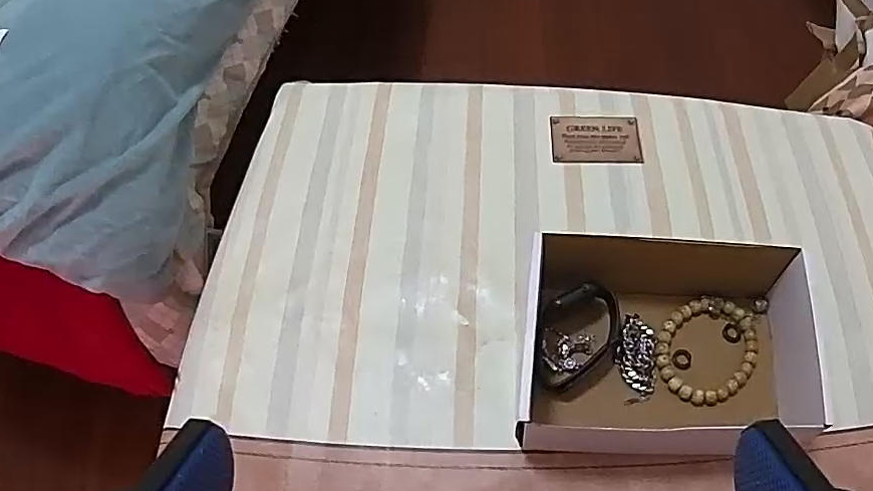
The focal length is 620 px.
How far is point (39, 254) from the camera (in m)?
0.396
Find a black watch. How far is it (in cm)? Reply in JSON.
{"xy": [583, 337], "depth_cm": 41.2}
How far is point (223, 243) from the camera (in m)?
0.469
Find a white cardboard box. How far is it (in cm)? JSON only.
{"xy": [811, 326], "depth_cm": 33.7}
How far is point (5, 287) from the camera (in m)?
0.506
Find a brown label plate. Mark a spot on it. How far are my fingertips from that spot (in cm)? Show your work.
Where the fingertips would meet: pixel (479, 405), depth: about 13.1 cm
Brown label plate: pixel (594, 142), depth: about 50.2 cm
Forward = object depth - fingertip depth = 50.2 - 13.1 = 37.1 cm
Right of the fingertips: about 9.5 cm
Down from the fingertips: about -12.0 cm
Straight-line distance = sqrt(forward^2 + right^2 + down^2) = sqrt(37.1^2 + 9.5^2 + (-12.0)^2) = 40.1 cm
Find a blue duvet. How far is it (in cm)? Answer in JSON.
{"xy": [24, 15], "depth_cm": 40.5}
